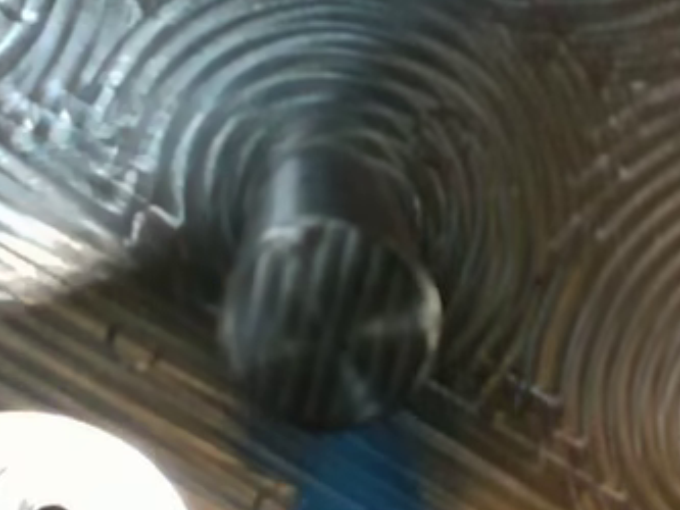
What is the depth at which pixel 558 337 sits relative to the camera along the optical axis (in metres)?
0.136

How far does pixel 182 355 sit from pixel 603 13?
0.186 feet

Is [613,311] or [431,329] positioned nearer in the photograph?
[431,329]

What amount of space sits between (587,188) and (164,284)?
0.046m

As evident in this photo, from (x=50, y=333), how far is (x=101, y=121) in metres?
0.024

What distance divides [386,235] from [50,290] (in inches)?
2.05

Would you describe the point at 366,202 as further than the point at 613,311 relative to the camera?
No

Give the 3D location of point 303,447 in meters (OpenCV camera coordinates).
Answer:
(-0.004, 0.022, 0.139)

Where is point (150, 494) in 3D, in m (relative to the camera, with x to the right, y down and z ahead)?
(-0.021, 0.027, 0.138)

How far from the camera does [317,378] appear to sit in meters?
0.092

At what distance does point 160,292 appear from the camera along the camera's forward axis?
0.132 metres

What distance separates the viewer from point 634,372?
0.447 ft

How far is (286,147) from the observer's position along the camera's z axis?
0.128 meters

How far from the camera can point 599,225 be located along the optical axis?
5.24 inches

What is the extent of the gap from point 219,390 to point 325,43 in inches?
1.56

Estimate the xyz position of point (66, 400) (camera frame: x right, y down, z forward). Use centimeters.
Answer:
(-3.0, 1.6, 13.4)

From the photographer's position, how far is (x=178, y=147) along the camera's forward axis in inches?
5.07

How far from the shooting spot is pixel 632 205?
5.22 inches

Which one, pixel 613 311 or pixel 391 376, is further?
pixel 613 311

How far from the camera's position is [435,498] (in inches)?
5.49

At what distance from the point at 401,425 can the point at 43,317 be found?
0.041 meters
